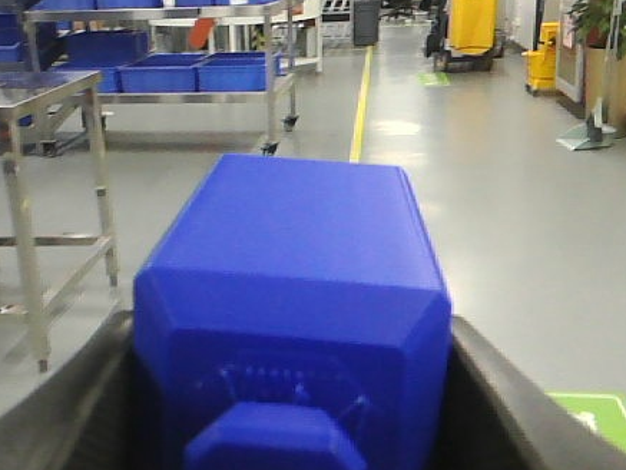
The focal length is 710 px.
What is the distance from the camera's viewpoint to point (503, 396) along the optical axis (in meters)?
0.092

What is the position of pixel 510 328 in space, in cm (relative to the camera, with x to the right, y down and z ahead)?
(60.5, 28.6, 222.7)

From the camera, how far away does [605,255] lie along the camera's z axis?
2723 millimetres

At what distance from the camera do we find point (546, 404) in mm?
94

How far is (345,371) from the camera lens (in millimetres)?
102

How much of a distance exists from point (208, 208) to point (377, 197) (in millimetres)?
32

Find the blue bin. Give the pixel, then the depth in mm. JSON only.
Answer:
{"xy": [292, 283], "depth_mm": 97}

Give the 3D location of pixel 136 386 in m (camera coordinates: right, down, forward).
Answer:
(-0.024, 0.021, 0.098)

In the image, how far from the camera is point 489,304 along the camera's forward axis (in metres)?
2.380

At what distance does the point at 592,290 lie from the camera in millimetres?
2462

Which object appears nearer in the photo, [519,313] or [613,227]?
[519,313]

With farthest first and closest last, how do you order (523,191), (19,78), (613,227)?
1. (523,191)
2. (613,227)
3. (19,78)

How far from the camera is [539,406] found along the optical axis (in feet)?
0.303

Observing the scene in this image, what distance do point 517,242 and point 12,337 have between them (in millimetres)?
1888

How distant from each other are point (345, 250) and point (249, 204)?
0.084ft

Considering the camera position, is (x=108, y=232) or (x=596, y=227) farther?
(x=596, y=227)

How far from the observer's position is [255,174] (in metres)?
0.146

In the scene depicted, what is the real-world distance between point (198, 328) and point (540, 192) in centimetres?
352.1
